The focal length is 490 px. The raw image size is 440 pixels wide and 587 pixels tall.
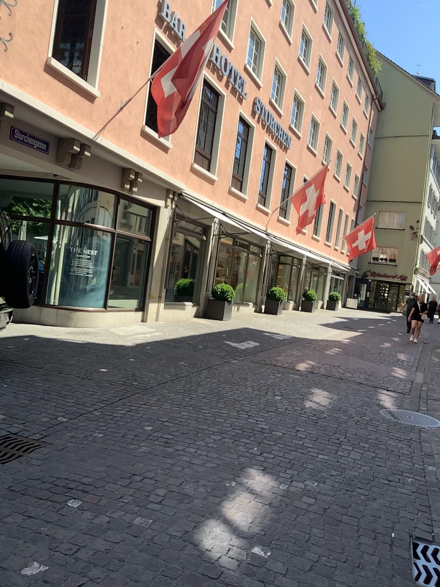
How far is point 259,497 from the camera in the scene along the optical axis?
3.13m

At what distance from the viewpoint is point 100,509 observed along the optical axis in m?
2.71

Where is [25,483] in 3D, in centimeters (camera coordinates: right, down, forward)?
(-117, 115, 294)

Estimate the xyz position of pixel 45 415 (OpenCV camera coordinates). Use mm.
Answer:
(-1540, 1083, 4312)

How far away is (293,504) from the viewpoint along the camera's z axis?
10.2ft

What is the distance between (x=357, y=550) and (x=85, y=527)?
148 cm

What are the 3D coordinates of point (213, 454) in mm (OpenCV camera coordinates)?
(-60, 1247, 3770)

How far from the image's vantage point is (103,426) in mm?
4160

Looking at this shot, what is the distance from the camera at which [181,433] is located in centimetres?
417

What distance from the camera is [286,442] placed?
14.0 feet

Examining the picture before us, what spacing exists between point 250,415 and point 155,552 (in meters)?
2.65

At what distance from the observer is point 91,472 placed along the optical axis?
320 centimetres

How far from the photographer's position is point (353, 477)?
3732mm

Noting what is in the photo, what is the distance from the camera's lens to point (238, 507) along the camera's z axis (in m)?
2.96
